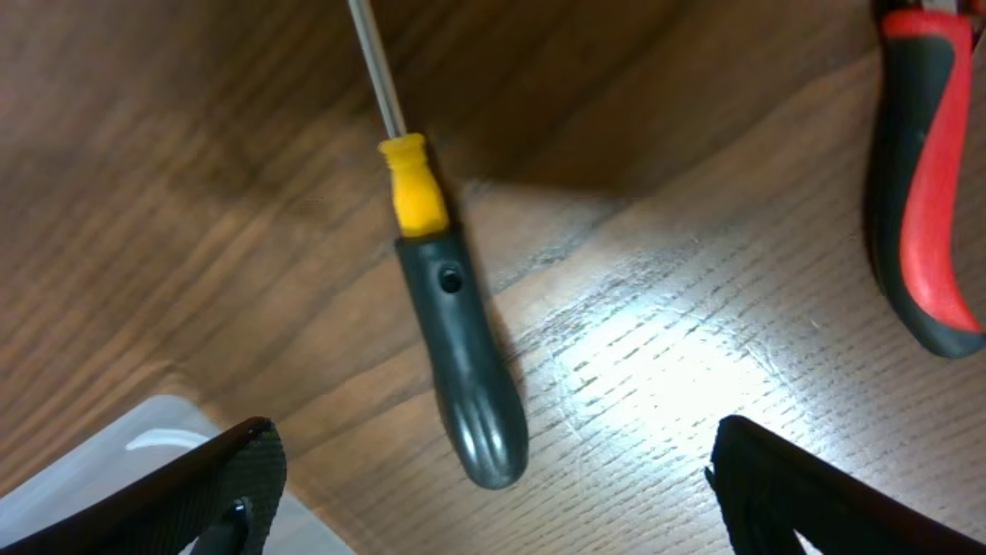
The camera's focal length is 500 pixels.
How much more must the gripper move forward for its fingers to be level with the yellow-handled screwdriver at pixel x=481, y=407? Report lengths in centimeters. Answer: approximately 3.3 centimeters
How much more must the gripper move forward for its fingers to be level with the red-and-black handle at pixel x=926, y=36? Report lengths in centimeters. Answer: approximately 3.8 centimeters
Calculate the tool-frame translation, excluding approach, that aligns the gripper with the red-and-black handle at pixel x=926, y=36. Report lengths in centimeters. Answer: 8.7 centimeters to the right / 7.3 centimeters up
